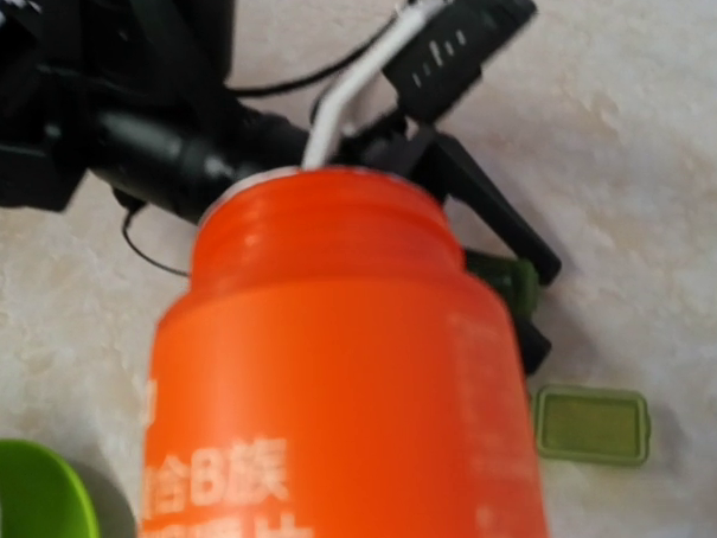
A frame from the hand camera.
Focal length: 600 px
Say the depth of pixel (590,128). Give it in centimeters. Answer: 33.5
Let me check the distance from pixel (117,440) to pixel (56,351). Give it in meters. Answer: 0.082
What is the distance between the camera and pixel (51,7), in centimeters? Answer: 19.0
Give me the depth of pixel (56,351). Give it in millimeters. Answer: 318
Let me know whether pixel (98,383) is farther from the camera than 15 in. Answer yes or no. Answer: no
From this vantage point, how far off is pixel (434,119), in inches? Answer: 7.8
